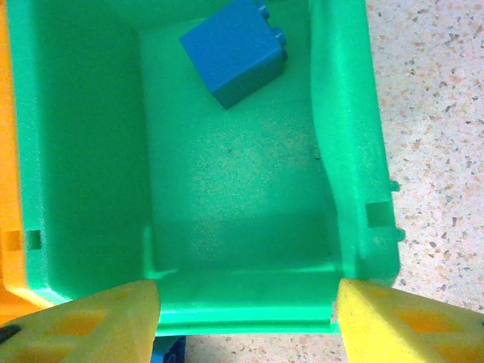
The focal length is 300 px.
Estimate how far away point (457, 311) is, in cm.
6.7
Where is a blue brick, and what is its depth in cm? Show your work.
Pixel: (237, 54)
Endpoints: (199, 74), (270, 28)
Span in the image = √((270 − 199)² + (74 − 28)²) = 85 px
Actual span ≈ 3.8 cm
Depth = focal length × actual span ÷ span in the image = 300 × 3.8 ÷ 85 = 13.4 cm
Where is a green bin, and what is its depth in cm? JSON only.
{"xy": [247, 206], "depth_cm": 16.4}
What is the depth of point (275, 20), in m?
0.162
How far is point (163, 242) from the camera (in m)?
0.171
